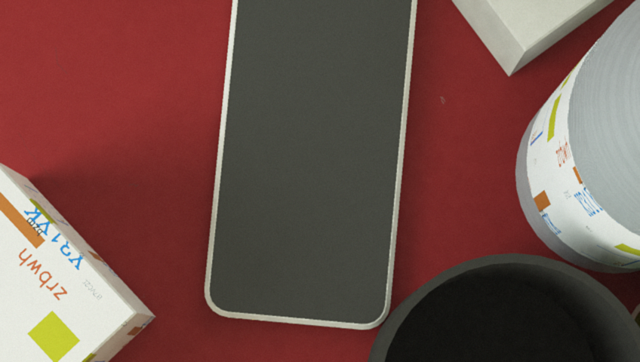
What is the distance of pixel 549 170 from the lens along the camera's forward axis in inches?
22.83

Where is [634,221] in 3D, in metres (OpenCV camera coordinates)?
(0.090, 0.012, 0.505)

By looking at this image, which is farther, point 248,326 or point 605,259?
point 248,326

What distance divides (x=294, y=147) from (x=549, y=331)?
119 millimetres

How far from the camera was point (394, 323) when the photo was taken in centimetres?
56.2

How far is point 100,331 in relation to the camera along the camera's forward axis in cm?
60.6

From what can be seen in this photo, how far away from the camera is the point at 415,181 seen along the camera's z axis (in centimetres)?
67.7

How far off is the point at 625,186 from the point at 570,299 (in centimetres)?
14.8

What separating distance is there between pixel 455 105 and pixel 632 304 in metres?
0.102

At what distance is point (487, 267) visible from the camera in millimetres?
585

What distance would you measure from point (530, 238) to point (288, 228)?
0.305 ft

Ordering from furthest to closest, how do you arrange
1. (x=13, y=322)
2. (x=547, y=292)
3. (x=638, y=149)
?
(x=547, y=292)
(x=13, y=322)
(x=638, y=149)

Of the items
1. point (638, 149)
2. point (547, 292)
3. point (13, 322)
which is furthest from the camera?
point (547, 292)

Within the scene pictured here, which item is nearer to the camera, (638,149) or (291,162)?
(638,149)

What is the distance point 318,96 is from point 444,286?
0.284 ft

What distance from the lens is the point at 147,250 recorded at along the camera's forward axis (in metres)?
0.675

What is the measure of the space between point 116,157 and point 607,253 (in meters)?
0.196

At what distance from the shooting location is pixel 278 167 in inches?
26.35

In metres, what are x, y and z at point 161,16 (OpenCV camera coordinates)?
(-0.062, -0.064, 0.684)

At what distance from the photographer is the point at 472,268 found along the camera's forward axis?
56.3 centimetres

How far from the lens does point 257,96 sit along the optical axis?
67.2 cm

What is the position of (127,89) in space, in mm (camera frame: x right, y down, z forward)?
(-74, -35, 681)

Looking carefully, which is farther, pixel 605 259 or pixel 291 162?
pixel 291 162
